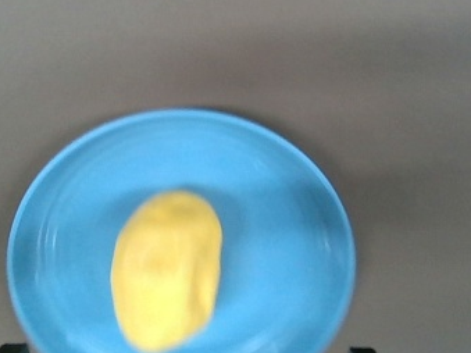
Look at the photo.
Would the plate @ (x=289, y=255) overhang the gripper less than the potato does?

no

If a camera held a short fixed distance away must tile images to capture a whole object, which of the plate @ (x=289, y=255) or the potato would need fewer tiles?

the potato

